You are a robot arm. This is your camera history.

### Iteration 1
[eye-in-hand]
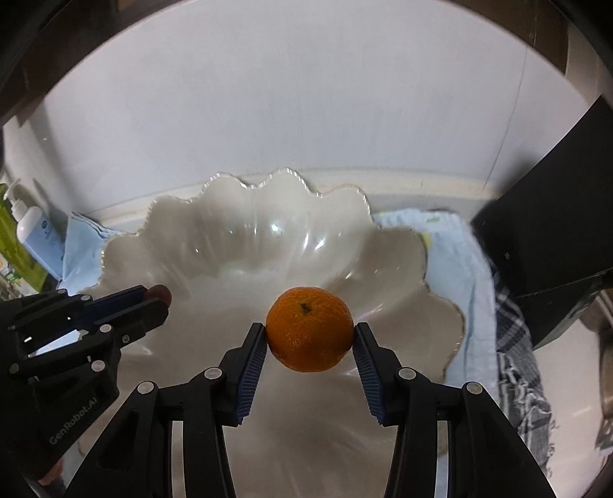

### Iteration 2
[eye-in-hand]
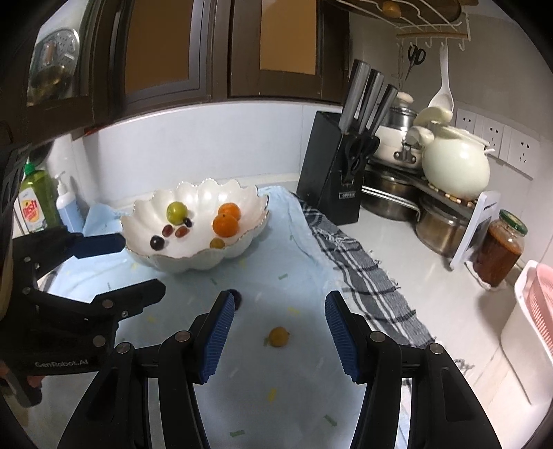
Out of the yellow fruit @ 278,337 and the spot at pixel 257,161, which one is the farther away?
The spot at pixel 257,161
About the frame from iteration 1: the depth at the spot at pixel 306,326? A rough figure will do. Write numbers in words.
One hundred four millimetres
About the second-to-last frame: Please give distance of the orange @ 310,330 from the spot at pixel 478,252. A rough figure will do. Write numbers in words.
One hundred eighty-eight millimetres
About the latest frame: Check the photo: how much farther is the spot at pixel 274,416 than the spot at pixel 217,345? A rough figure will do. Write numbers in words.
Sixty-eight millimetres
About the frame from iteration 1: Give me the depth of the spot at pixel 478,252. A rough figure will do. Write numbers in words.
One hundred eighty-seven millimetres
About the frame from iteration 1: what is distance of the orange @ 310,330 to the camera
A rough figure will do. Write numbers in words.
One hundred two millimetres
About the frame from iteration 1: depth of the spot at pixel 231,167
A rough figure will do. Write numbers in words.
Two hundred seventeen millimetres
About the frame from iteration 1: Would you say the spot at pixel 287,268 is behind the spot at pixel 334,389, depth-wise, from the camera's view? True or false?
True
